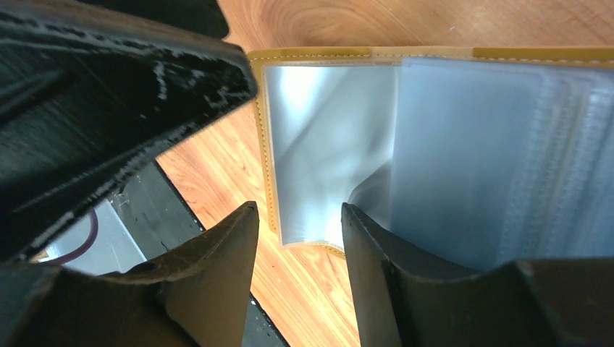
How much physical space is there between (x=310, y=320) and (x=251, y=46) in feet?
0.56

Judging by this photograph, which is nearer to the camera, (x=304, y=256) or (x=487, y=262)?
(x=487, y=262)

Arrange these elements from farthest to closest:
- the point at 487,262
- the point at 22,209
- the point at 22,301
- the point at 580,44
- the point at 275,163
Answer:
1. the point at 275,163
2. the point at 487,262
3. the point at 580,44
4. the point at 22,209
5. the point at 22,301

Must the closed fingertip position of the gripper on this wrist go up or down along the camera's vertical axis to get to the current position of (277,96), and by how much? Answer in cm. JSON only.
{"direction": "up", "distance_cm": 5.1}

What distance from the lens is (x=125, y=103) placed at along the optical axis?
61 millimetres

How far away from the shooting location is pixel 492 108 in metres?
0.10

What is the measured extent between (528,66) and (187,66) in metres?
0.09

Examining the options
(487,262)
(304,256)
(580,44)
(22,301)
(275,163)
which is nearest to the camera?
(22,301)

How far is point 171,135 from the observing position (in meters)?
0.07

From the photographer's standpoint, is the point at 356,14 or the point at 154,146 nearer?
the point at 154,146

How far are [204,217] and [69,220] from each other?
177 millimetres

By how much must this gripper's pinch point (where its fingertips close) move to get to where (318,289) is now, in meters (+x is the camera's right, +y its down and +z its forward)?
(0.015, 0.053, 0.038)

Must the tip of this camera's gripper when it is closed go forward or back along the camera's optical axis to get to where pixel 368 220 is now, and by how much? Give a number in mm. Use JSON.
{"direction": "back", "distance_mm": 35}

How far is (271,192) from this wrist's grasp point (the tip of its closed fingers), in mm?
29

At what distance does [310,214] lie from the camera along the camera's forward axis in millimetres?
160

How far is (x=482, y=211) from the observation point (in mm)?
107

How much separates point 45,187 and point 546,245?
137 millimetres

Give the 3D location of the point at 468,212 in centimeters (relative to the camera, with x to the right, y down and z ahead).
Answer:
(5.9, 1.4, 11.0)

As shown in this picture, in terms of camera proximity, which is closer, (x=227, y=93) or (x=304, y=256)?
(x=227, y=93)

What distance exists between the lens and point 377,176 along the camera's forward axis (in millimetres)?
136

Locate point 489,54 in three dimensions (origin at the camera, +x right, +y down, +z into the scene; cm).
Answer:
(6.0, -3.8, 10.0)

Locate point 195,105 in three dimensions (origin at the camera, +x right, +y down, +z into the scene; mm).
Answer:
(-24, -15, 68)

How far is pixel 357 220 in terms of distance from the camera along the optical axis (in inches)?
4.61

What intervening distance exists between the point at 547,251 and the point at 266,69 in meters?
0.12

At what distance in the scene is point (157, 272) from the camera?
6.6cm

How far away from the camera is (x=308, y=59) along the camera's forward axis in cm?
13.4
